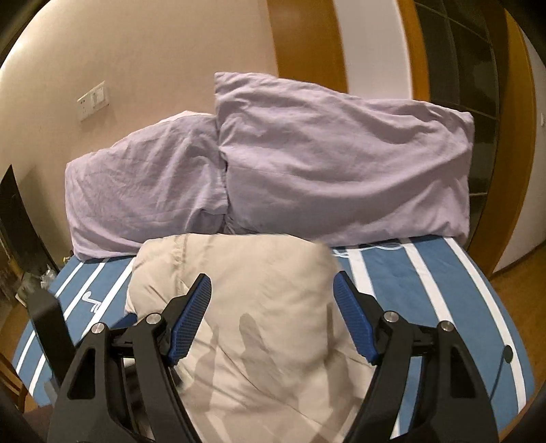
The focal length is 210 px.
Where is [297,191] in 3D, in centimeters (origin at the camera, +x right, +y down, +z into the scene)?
(4.5, -5.4, 36.7)

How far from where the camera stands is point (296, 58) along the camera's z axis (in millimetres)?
372

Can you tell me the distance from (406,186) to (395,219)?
0.232 ft

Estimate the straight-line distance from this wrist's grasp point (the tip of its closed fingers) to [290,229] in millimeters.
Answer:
286

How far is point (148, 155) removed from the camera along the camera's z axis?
0.401 m

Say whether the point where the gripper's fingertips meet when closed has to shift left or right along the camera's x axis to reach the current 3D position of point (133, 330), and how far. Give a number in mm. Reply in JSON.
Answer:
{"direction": "left", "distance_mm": 55}

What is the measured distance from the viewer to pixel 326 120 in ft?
1.120

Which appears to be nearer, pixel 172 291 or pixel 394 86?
pixel 172 291

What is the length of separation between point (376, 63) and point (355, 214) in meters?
0.394

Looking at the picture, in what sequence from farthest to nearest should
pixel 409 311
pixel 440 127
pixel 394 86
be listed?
pixel 394 86 → pixel 440 127 → pixel 409 311

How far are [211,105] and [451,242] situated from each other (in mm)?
660

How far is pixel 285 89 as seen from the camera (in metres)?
0.339

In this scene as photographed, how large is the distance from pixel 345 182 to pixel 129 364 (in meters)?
0.399

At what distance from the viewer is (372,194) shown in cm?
35.6

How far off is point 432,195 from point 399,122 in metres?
0.174

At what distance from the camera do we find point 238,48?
36.8 centimetres

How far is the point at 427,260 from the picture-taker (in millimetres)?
338

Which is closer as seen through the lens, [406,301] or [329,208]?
[406,301]

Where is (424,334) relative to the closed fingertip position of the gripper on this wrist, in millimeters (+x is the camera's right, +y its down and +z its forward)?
(61, 10, -69)

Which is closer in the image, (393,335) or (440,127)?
(393,335)

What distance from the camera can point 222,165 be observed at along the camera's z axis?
44.7 centimetres

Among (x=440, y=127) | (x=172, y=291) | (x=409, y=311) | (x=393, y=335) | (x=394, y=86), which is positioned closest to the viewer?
(x=393, y=335)

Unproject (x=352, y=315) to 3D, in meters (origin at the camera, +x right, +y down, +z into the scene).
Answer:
(0.036, 0.042, 0.084)

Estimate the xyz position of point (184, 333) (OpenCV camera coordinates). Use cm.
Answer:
(-3.6, 4.6, 7.3)

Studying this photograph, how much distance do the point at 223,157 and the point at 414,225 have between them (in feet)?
1.437

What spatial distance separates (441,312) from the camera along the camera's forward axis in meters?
0.236

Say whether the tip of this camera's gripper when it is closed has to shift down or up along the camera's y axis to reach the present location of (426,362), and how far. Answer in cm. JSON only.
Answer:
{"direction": "down", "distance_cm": 1.9}
